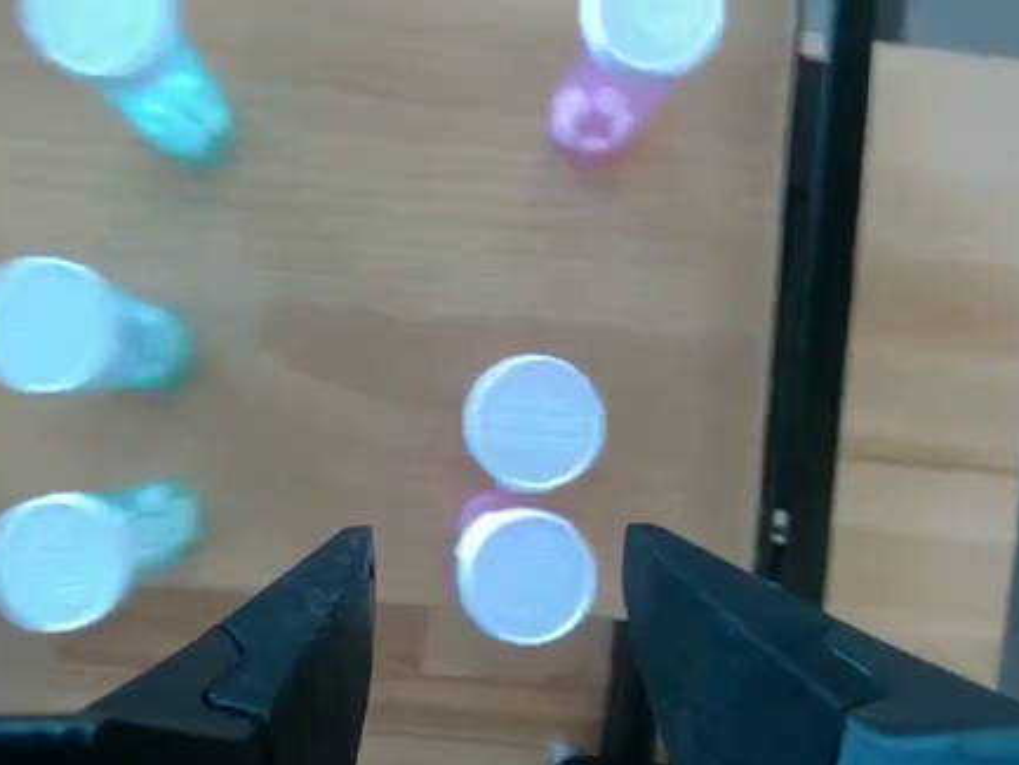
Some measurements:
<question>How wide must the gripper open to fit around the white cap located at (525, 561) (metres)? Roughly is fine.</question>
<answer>roughly 0.03 m</answer>
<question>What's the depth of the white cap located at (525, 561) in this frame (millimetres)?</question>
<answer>roughly 147 mm</answer>
